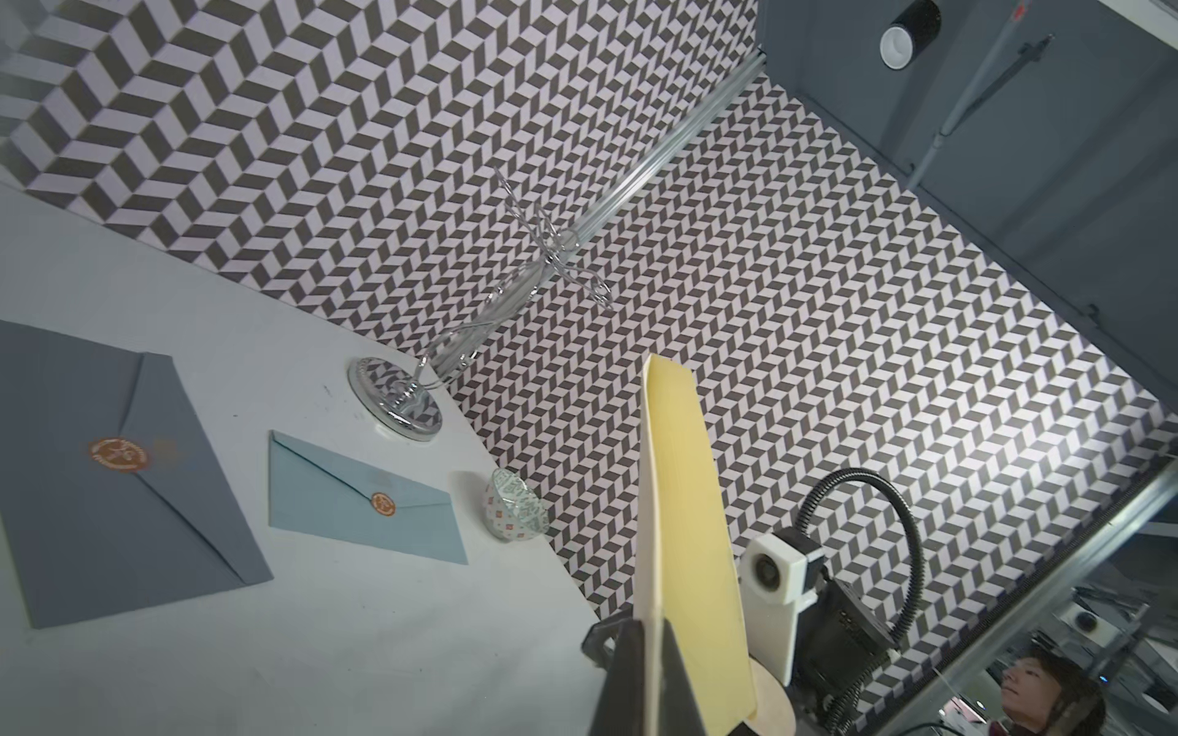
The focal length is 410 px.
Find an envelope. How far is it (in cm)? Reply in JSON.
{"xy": [341, 499], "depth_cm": 41.6}
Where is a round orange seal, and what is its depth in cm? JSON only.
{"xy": [382, 502], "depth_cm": 45.9}
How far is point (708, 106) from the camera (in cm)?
88.8
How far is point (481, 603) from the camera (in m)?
0.484
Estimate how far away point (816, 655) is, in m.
0.295
